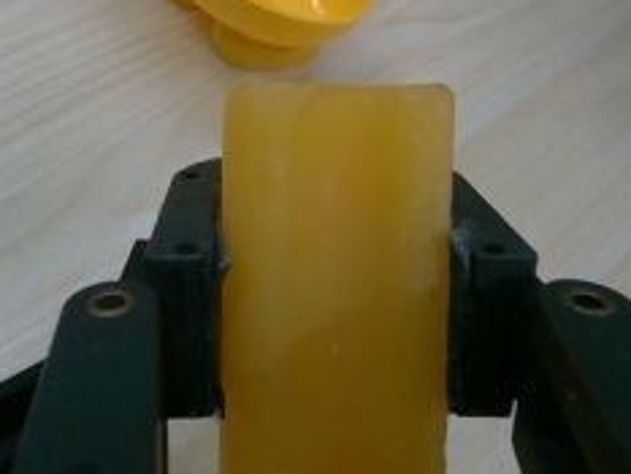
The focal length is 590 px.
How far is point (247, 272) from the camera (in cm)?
8.0
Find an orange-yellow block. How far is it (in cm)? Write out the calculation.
Location: (339, 150)
Endpoints: (224, 285), (444, 287)
Size in the image = sqrt((444 - 224)**2 + (287 - 285)**2) = 220 px
Actual size ~ 3.0 cm
Distance from the camera = focal length * actual size / size in the image = 590 * 3.0 / 220 = 8.0 cm
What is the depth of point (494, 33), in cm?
30.4
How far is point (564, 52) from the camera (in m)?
0.308
